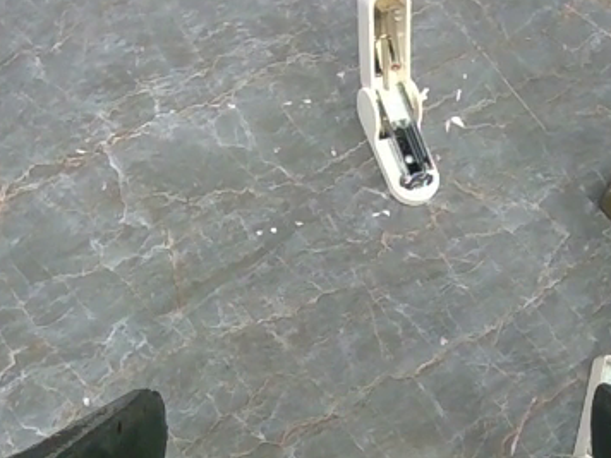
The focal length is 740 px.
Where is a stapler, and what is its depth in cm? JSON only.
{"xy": [390, 96], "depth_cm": 38.3}
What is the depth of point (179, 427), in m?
0.343
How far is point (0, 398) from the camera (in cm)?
32.9
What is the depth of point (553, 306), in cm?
40.2
